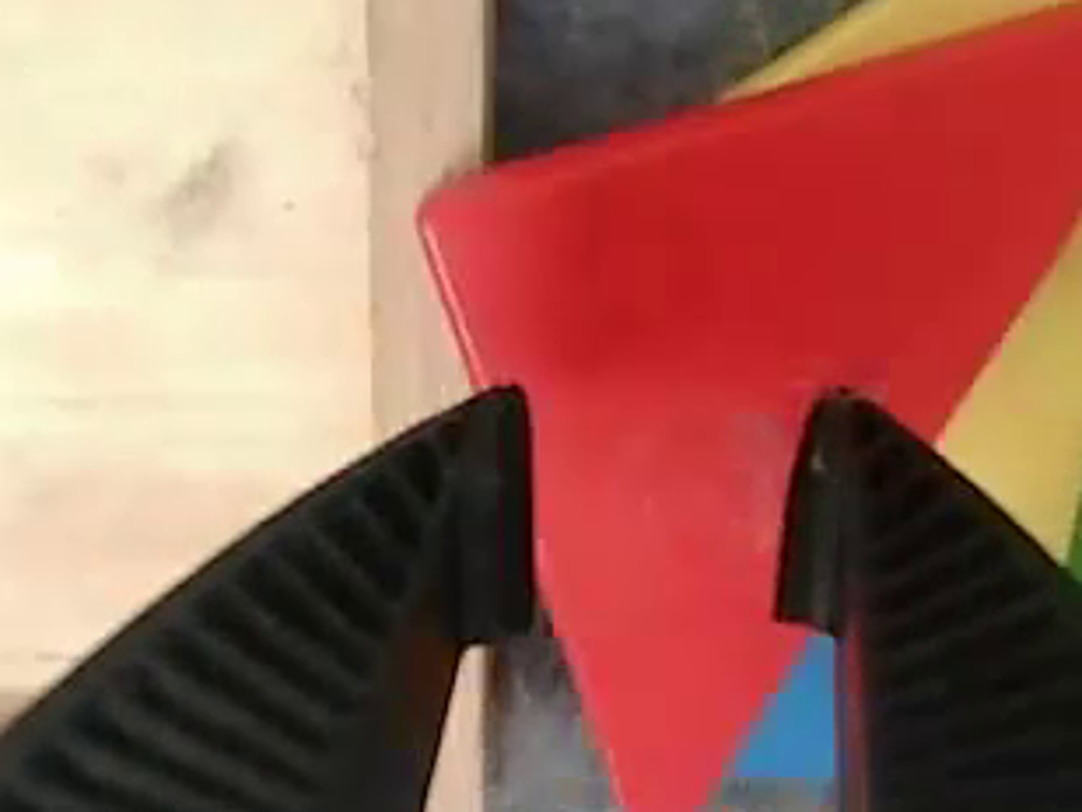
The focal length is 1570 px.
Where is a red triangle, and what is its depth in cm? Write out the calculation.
Location: (705, 267)
Edge pixels: (530, 159), (939, 423)
Apparent size = √((939 − 530)² + (423 − 159)²) = 487 px
Actual size ≈ 4.4 cm
Depth = focal length × actual size ÷ apparent size = 1570 × 4.4 ÷ 487 = 14.2 cm
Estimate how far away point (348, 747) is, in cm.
8.9
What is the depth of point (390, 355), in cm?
15.0
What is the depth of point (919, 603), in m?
0.102
